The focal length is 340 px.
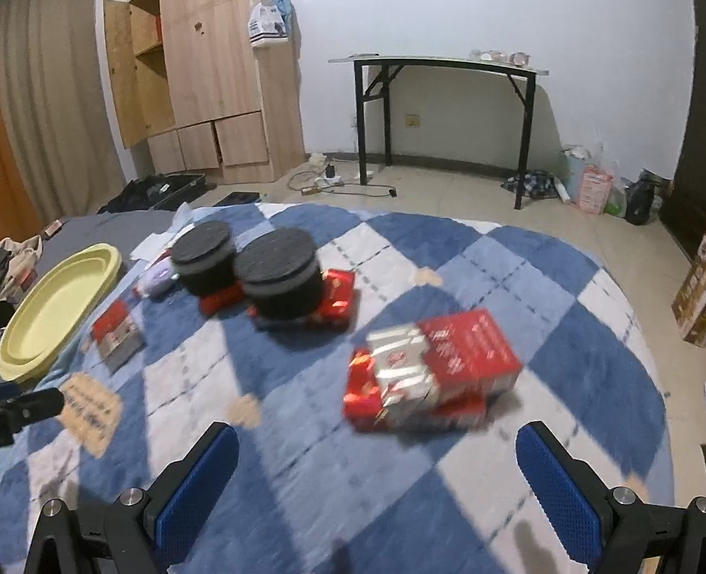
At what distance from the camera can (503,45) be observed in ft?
4.538

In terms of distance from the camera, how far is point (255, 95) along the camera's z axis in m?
1.638

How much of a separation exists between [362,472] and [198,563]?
135 mm

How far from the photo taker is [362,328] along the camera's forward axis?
0.979 feet

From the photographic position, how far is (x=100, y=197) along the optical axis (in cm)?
178.5

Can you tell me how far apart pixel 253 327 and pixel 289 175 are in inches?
74.22

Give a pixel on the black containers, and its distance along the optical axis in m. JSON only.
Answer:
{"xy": [278, 282], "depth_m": 0.262}

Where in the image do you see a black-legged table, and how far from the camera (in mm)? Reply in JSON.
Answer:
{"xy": [446, 64], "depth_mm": 1323}

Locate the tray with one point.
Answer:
(59, 312)

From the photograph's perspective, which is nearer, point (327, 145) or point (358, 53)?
point (358, 53)

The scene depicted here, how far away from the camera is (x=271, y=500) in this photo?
0.189 meters

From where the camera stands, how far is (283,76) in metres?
1.760

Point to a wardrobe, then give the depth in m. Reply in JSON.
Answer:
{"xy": [209, 63], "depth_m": 1.534}

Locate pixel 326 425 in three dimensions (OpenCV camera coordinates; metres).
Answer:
(-0.020, 0.099, 0.230)

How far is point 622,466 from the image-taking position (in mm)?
156

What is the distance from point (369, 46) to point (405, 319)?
6.479ft

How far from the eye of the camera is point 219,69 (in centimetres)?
155.5

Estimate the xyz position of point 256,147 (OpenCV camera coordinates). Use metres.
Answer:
(-0.580, -0.838, 1.853)

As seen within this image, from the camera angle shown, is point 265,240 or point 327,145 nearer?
point 265,240

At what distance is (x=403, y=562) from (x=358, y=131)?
1.806m
